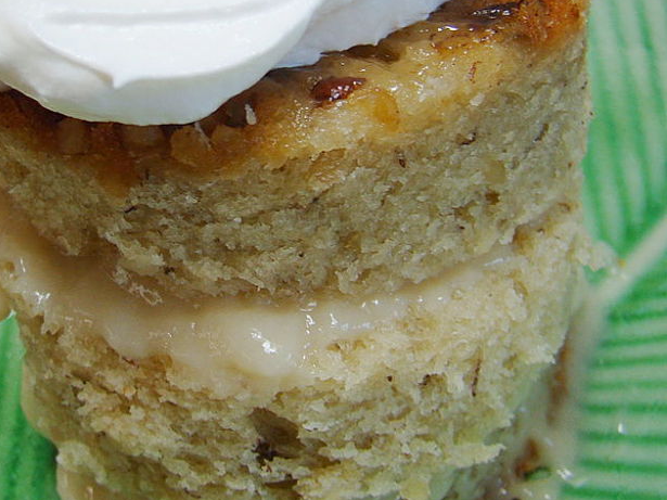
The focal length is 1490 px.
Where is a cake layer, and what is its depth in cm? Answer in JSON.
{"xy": [331, 149], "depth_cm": 16.8}
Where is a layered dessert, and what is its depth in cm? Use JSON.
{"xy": [264, 109], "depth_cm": 17.0}
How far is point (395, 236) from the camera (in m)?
0.178
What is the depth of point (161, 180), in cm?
17.0
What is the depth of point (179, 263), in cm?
17.8
